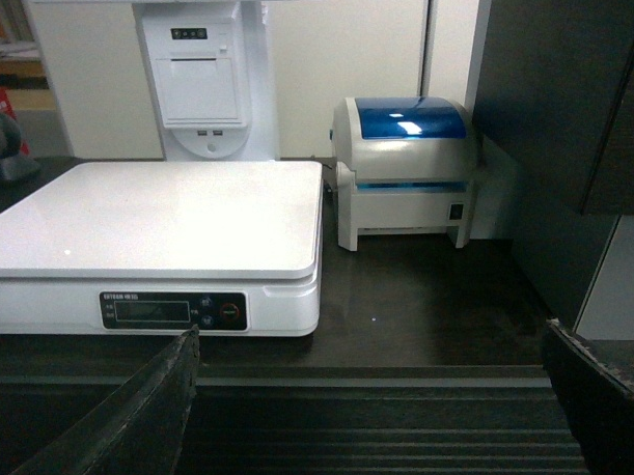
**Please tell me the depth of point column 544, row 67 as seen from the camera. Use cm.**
Estimated at 33 centimeters.

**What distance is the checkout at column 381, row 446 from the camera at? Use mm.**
Depth: 422 millimeters.

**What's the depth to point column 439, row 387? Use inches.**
It's 15 inches away.

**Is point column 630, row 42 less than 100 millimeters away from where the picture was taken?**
no

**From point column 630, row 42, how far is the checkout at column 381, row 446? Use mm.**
That's roughly 391 millimeters.

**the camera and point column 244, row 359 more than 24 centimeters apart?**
yes

